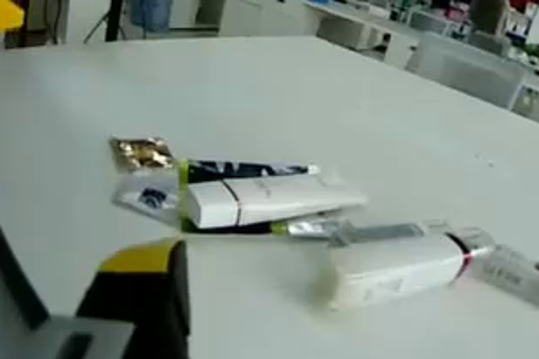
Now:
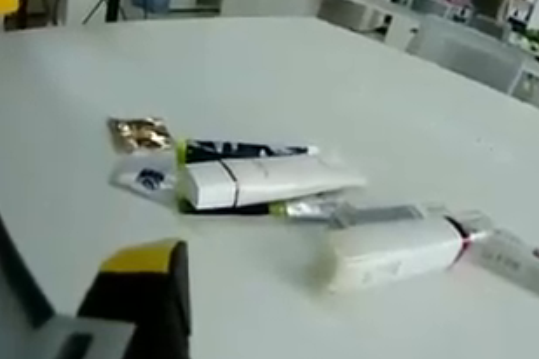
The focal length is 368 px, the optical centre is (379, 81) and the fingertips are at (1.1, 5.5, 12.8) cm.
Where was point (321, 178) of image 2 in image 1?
[322, 197]
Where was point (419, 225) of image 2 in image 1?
[420, 242]
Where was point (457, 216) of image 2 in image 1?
[458, 233]
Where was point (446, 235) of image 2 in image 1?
[448, 251]
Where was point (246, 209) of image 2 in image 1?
[248, 229]
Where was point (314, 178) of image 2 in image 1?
[315, 197]
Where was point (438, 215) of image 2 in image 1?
[439, 231]
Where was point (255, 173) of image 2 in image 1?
[257, 192]
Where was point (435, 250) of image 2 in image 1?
[436, 266]
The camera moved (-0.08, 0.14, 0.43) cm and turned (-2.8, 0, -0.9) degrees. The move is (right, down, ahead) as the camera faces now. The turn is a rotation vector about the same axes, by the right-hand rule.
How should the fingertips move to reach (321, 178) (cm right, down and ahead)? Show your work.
In image 1: (322, 197)
Lens distortion: small
Corrected for the turn = (322, 197) rotated by (2.8, 0, 0.9) degrees = (321, 177)
Parallax in y = 177 − 178 = -1 px, too small to triangulate
Depth ≈ 33.7 cm
Right of the camera ≈ -5.5 cm
Down from the camera ≈ 9.2 cm
Offset = (right, down, depth) − fingertips = (-5.5, 9.2, 33.7) − (1.1, 5.5, 12.8) = (-6.6, 3.7, 20.9) cm
Would closing now pinch that exact spot? no
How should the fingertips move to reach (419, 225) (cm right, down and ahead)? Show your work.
In image 1: (420, 242)
Lens distortion: too large to triangulate
Depth ≈ 28.1 cm
Right of the camera ≈ 3.2 cm
Down from the camera ≈ 11.7 cm
Offset = (right, down, depth) − fingertips = (3.2, 11.7, 28.1) − (1.1, 5.5, 12.8) = (2.1, 6.2, 15.3) cm
Would closing now pinch that exact spot? no
